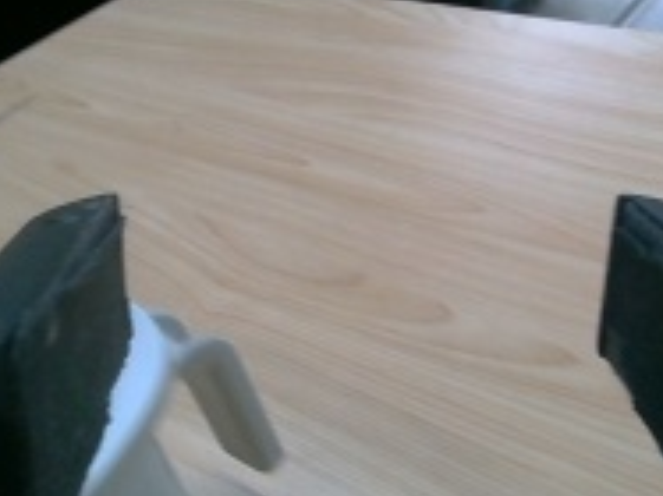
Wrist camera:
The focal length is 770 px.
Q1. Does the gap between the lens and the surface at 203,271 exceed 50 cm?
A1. no

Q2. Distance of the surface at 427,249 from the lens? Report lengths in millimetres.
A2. about 336 mm

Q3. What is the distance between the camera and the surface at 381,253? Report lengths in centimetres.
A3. about 33.8 cm

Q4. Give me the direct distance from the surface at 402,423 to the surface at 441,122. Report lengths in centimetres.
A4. about 19.1 cm

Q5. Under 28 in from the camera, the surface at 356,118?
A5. yes

